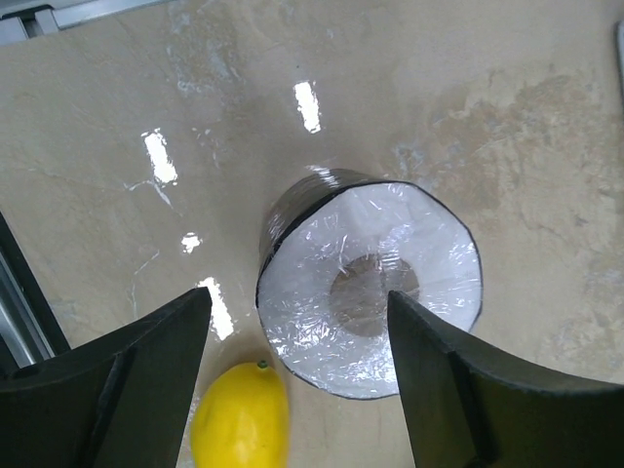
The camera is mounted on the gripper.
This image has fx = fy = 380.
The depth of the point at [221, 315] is 26 centimeters.
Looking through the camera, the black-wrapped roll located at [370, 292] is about 16 centimeters away.
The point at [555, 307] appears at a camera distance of 30 centimeters.
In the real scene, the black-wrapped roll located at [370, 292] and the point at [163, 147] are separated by 16 centimeters, point to point.
